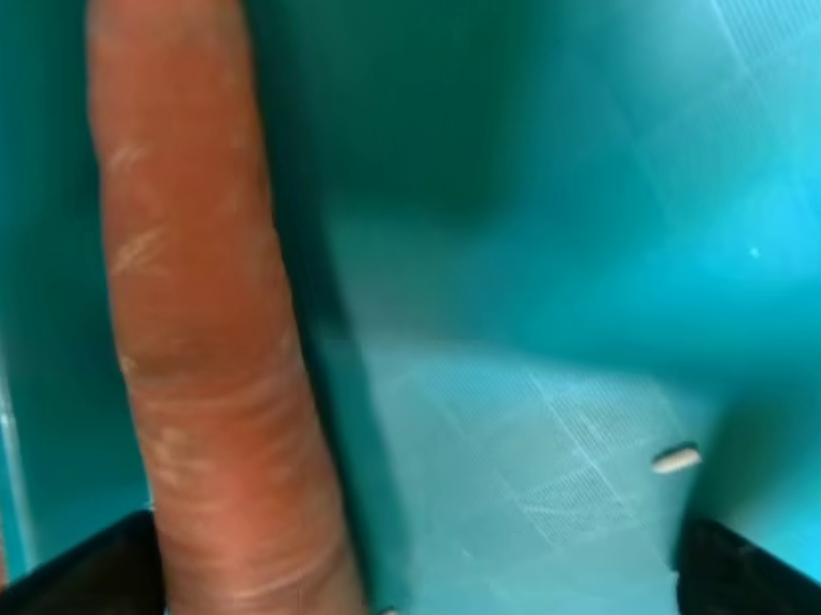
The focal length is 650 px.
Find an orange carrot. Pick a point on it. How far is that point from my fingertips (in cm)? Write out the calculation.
Where the fingertips would meet: pixel (421, 546), depth ≈ 9.5 cm
Orange carrot: pixel (254, 538), depth ≈ 7.7 cm
Forward = object depth − fingertip depth = 7.7 − 9.5 = -1.8 cm
Right of the fingertips ≈ -2.0 cm
Down from the fingertips ≈ -0.7 cm
Straight-line distance = √(forward² + right² + down²) = √((-1.8)² + (-2.0)² + (-0.7)²) = 2.8 cm
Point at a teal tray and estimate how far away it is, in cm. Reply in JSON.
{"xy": [672, 176], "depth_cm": 7.6}
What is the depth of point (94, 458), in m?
0.10
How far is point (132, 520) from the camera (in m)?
0.09
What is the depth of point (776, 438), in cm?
9.1
